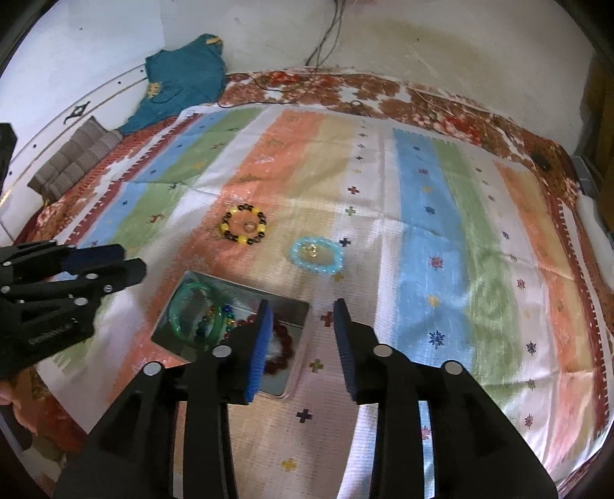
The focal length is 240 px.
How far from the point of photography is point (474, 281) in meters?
0.286

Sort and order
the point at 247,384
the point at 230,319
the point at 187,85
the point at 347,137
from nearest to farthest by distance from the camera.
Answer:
the point at 247,384 → the point at 230,319 → the point at 347,137 → the point at 187,85

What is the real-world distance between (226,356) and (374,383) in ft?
0.169

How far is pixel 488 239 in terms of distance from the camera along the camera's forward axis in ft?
1.100

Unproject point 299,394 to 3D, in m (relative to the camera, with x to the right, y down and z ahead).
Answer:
(-0.008, 0.146, 0.210)

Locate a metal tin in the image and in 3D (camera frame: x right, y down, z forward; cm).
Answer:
(295, 307), at (-1.0, 5.2, 21.7)

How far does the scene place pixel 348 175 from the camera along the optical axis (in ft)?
1.364

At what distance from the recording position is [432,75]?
0.624m

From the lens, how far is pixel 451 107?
61.7 centimetres

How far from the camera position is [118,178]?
1.505 feet

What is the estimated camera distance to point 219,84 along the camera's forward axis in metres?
0.724

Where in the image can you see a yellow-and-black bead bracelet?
(243, 225)

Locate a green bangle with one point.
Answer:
(184, 307)

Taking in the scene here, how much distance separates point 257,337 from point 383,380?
0.051m

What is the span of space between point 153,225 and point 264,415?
0.344 metres

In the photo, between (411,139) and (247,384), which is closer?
(247,384)

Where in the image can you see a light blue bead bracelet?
(316, 255)

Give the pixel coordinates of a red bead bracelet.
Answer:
[286,348]

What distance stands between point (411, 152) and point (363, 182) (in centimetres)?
20.3

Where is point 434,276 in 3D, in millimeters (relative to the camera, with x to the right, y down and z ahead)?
(178, 35, 295)

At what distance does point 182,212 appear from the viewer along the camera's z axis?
0.366m

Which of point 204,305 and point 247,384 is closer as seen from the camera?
point 247,384
